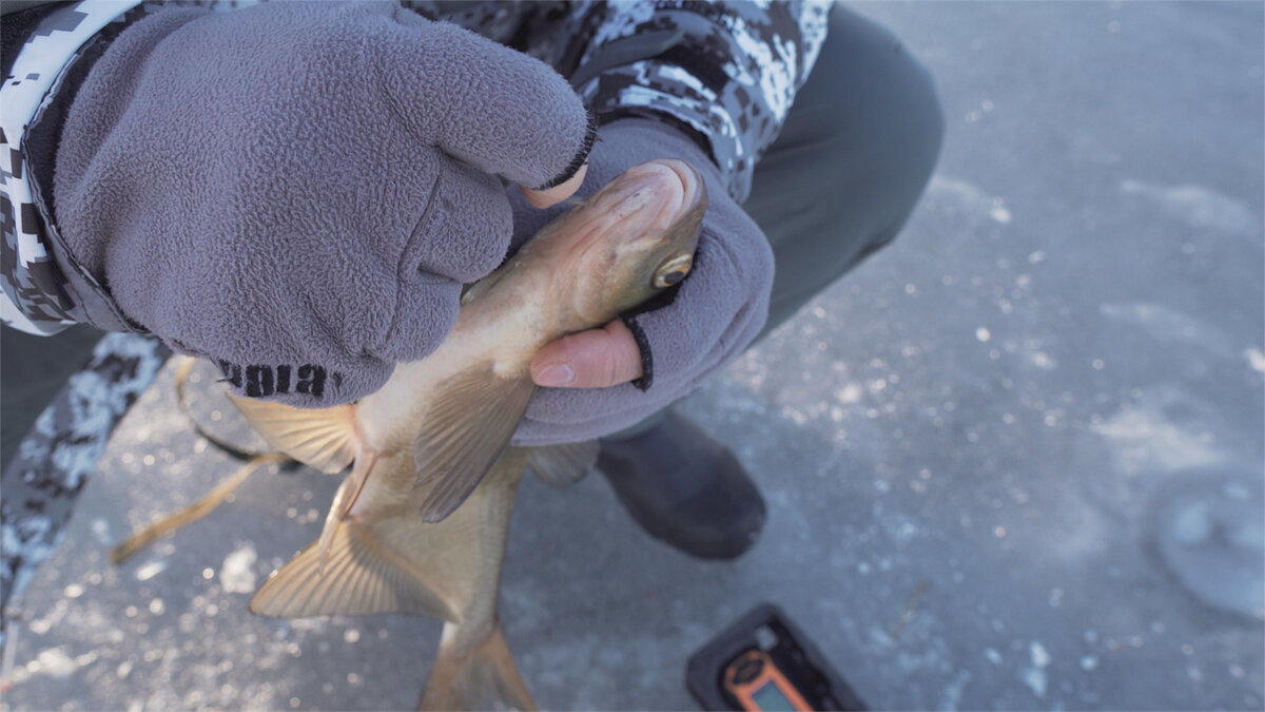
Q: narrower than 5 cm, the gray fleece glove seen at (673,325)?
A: No
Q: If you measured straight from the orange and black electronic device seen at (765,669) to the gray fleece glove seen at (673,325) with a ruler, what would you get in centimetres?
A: It comes to 30.0 cm.
